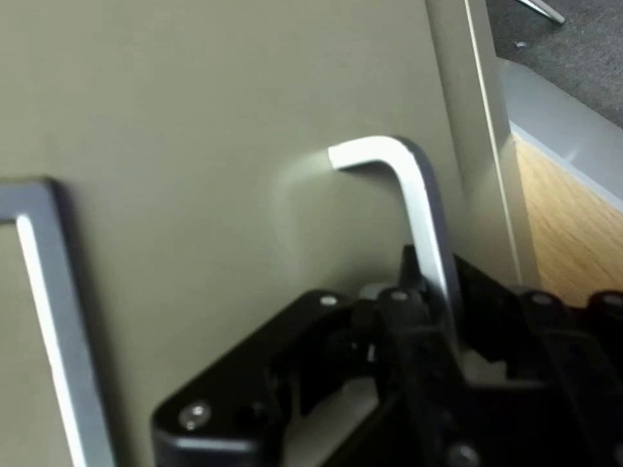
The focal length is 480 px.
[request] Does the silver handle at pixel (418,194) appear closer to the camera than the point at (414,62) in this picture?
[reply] yep
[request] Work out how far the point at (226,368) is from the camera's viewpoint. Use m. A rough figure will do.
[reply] around 0.10 m
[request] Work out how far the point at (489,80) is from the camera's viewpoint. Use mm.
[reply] around 319 mm
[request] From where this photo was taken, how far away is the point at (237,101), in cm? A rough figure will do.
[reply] around 15 cm
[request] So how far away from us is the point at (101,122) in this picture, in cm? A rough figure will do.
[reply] around 13 cm
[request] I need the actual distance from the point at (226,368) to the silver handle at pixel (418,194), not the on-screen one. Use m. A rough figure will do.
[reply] around 0.08 m
